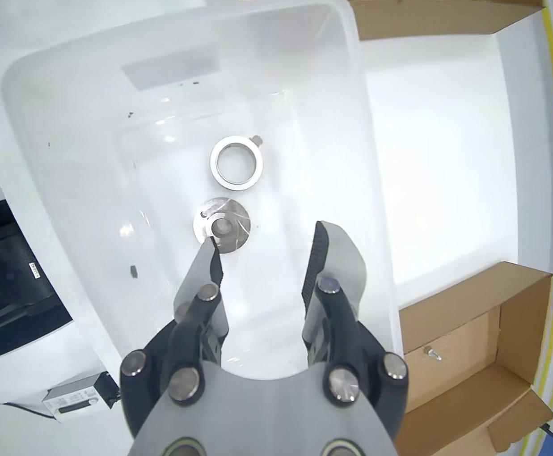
Query: Estimate the distance from the camera to pixel <227, 207>. (in centimetres) Just the number.
Result: 21.7
Query: Give me the range from the camera to pixel <454, 52>. (in centimetres) Just the number.
Result: 26.4
Query: So how far is pixel <234, 248> from pixel <454, 52>, in centimetres? Just the number.
Result: 38.0
Query: Give the depth of pixel <331, 118> relative to the camera. (in centimetres) Just the number.
Result: 24.0
Query: Is pixel <56, 282> more than 30 cm from where the picture was taken?
Result: no
Query: What's the camera depth reading for pixel <234, 248>, in centimetres? Just the number.
Result: 22.3
Query: distance camera pixel <197, 122>
(in centimetres) Just the number.
Result: 20.6
